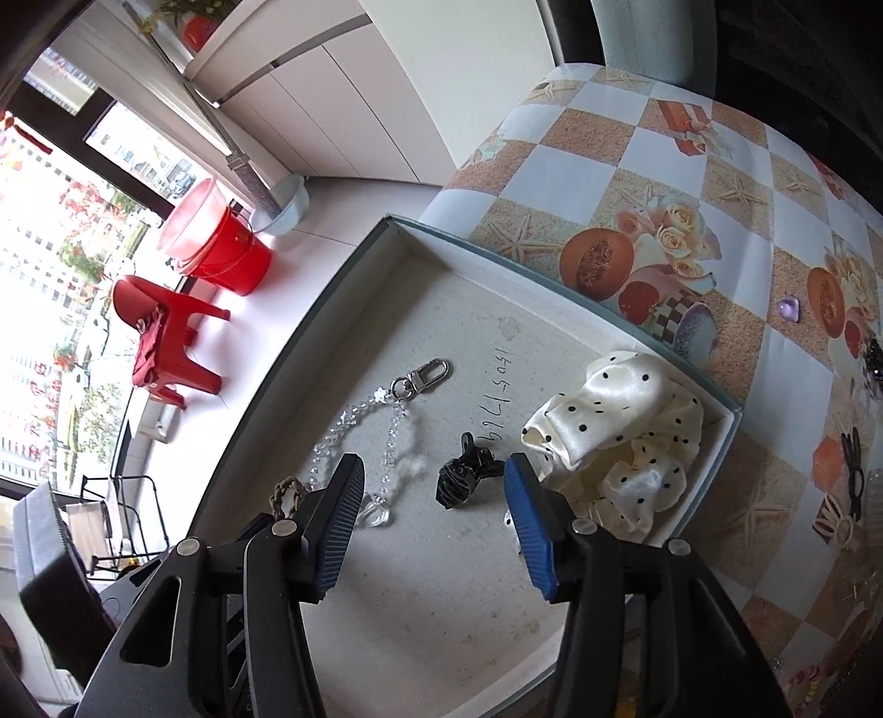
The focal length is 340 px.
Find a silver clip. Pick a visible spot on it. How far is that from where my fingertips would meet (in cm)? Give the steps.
Where the fingertips would meet: pixel (435, 470), depth ≈ 12.9 cm
Silver clip: pixel (436, 370), depth ≈ 17.9 cm
Forward = object depth − fingertip depth = 17.9 − 12.9 = 5.0 cm
Right of the fingertips ≈ 0.1 cm
Down from the fingertips ≈ -4.0 cm
Total distance = √(forward² + right² + down²) = √(5.0² + 0.1² + (-4.0)²) = 6.4 cm
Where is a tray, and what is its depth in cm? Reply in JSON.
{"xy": [434, 622], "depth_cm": 14.3}
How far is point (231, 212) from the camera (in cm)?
105.5
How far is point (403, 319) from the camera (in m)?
0.196
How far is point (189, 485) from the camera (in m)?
1.127
